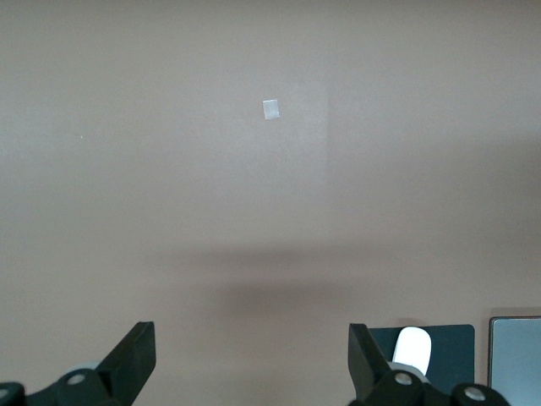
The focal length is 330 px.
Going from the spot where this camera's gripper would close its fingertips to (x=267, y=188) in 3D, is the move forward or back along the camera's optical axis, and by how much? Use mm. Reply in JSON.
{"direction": "forward", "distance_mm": 385}

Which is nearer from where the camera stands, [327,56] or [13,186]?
[327,56]

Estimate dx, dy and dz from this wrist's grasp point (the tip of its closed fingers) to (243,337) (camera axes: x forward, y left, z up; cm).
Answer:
(40.9, 4.3, -16.8)

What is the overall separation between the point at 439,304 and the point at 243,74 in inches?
19.99

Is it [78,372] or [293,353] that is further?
[293,353]

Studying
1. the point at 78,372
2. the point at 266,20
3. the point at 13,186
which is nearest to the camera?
the point at 78,372

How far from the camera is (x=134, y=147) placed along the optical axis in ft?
1.805

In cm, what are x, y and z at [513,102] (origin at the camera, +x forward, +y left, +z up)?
(52.1, -38.6, 16.7)

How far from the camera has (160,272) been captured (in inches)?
22.38

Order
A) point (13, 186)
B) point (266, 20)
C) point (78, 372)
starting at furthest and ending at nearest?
point (13, 186) → point (266, 20) → point (78, 372)

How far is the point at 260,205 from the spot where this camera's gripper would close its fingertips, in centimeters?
39.3

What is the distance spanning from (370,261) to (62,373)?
1.934ft

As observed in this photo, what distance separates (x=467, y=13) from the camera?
0.511 metres

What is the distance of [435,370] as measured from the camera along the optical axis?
562 mm

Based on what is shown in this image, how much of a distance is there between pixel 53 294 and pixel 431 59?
0.757 m

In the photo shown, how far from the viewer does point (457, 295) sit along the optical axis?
0.554 metres

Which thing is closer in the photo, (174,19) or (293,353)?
(174,19)

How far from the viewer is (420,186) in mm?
540

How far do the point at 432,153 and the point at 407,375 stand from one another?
1.647 ft

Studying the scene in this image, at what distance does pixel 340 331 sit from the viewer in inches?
22.30

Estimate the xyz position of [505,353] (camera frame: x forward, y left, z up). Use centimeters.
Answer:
(54.9, -39.2, -24.9)

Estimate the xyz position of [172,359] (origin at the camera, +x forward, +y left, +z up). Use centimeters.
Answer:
(58.2, 17.9, -27.2)

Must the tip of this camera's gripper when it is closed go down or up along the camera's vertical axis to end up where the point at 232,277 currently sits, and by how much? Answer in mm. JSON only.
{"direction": "down", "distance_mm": 59}

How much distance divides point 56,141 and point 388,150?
0.559m

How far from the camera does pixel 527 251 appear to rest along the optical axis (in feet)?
1.780

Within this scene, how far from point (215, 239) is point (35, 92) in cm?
39.2

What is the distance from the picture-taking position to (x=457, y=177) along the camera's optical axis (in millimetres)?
536
